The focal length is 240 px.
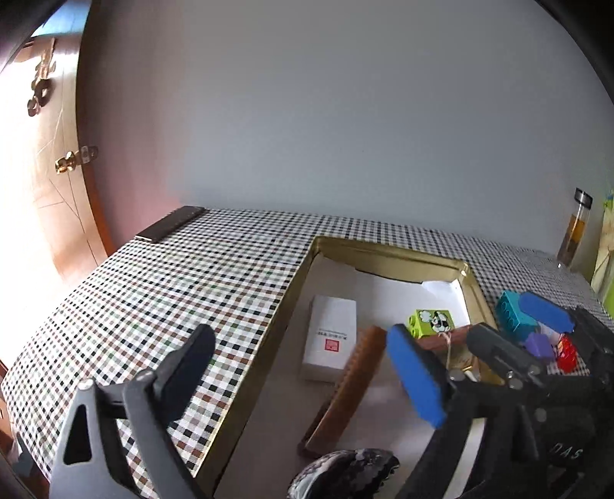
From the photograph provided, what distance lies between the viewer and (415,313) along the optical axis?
192mm

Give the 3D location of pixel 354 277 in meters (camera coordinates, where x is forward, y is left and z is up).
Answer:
(0.273, -0.064, -0.018)

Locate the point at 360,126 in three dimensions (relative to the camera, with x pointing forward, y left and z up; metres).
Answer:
(0.370, -0.111, 0.249)

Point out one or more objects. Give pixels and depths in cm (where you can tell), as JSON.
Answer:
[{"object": "white box", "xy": [332, 338], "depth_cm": 17.5}, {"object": "gold tray", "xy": [384, 251], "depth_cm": 26.4}, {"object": "wooden door", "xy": [58, 192]}, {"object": "checked tablecloth", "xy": [173, 288], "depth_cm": 26.9}, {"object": "brown comb", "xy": [345, 388], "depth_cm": 12.7}, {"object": "green cartoon brick", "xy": [432, 323], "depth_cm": 17.8}]

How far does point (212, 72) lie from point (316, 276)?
0.48 meters

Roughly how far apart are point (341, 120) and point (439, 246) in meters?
0.29

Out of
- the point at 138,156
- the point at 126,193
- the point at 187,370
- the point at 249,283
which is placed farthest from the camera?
the point at 126,193

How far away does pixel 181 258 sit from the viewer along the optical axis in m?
0.33

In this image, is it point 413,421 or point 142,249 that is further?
point 142,249

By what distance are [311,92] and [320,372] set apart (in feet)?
1.45

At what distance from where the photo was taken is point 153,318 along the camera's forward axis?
224mm

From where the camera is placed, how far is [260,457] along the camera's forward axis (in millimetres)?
115

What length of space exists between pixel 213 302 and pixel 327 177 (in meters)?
0.32

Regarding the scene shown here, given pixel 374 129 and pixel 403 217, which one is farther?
pixel 403 217

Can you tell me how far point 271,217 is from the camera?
1.503 feet

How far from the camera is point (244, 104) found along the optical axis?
0.39m

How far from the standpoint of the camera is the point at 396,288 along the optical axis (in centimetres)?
26.4

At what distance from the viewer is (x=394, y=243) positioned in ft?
1.22
